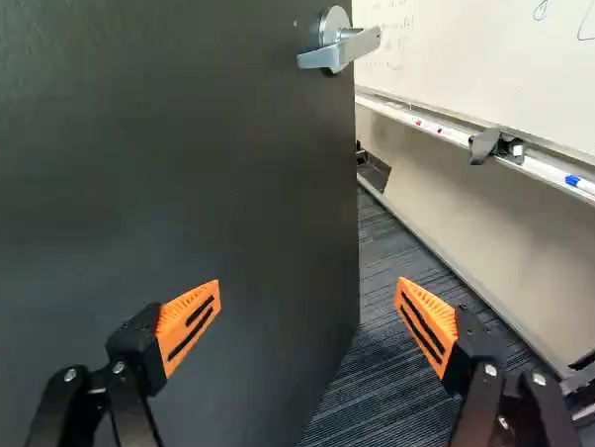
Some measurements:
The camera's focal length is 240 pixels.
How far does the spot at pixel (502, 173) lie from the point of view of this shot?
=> 33.1 inches
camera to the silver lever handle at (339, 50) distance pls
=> 11.5 inches
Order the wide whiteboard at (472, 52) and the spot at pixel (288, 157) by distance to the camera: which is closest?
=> the spot at pixel (288, 157)
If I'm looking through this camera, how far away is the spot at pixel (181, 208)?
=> 9.5 inches
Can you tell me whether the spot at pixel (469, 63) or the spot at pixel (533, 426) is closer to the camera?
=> the spot at pixel (533, 426)
